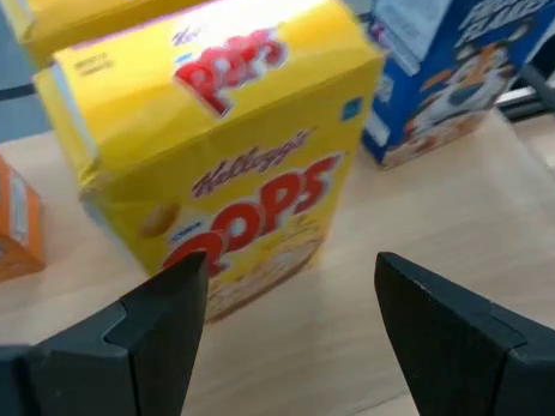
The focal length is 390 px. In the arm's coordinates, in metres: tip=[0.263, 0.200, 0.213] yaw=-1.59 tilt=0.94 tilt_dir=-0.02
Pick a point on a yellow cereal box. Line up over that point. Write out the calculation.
Yellow cereal box: at (206, 106)
Going straight down, the gripper lands at: (283, 341)
Offset right in the image ≈ -0.021 m
Offset up in the image ≈ 0.014 m
Image right, in the arm's axes = (cos(yaw), sin(yaw)) = (cos(-1.59), sin(-1.59)) = (-0.019, -1.000)
Image up, in the arm's axes = (-sin(yaw), cos(yaw)) = (1.000, -0.019)
Move = offset right × image right + offset up × image up = -0.021 × (-0.019, -1.000) + 0.014 × (1.000, -0.019) = (0.014, 0.021) m
Target = tip + move = (0.263, 0.200) + (0.014, 0.021) = (0.277, 0.221) m
Distance to move = √(0.014² + 0.021²) = 0.025 m
Lined up to begin with (within 0.02 m)? 0.025 ≥ 0.02, so no
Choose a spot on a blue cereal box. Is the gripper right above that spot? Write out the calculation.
Blue cereal box: at (459, 31)
Going straight down, the gripper lands at: (283, 341)
Offset right in the image ≈ 0.067 m
Offset up in the image ≈ 0.094 m
Image right, in the arm's axes = (cos(yaw), sin(yaw)) = (cos(-1.59), sin(-1.59)) = (-0.019, -1.000)
Image up, in the arm's axes = (-sin(yaw), cos(yaw)) = (1.000, -0.019)
Move = offset right × image right + offset up × image up = 0.067 × (-0.019, -1.000) + 0.094 × (1.000, -0.019) = (0.093, -0.069) m
Target = tip + move = (0.263, 0.200) + (0.093, -0.069) = (0.356, 0.131) m
Distance to move = √(0.093² + (-0.069)²) = 0.116 m
Lined up (within 0.02 m)? 0.116 ≥ 0.02, so no
